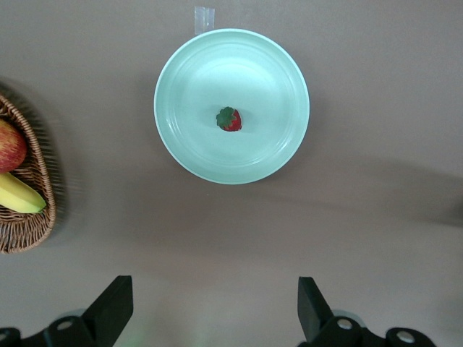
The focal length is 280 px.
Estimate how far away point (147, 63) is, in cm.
35.7
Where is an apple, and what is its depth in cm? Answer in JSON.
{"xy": [9, 145], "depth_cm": 34.9}
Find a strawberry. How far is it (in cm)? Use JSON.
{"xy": [229, 120], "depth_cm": 35.5}
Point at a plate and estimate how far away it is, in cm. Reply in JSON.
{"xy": [196, 86], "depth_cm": 36.0}
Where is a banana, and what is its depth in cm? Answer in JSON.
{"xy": [19, 195], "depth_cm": 38.9}
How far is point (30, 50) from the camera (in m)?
0.351
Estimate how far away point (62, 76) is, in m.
0.364
